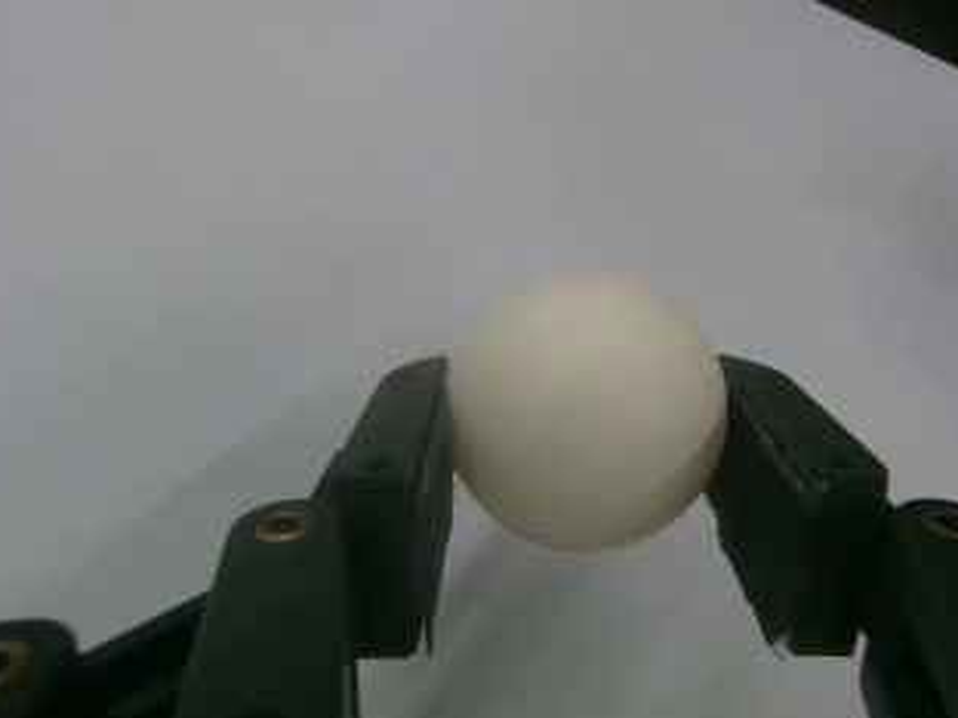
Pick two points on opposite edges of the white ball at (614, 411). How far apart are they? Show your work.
Physical size: about 3.5 cm
Edge pixels: (448, 411), (725, 411)
Size in the image = 725 - 448 = 277 px
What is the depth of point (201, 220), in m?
0.187
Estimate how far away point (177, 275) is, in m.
0.173
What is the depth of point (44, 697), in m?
0.051
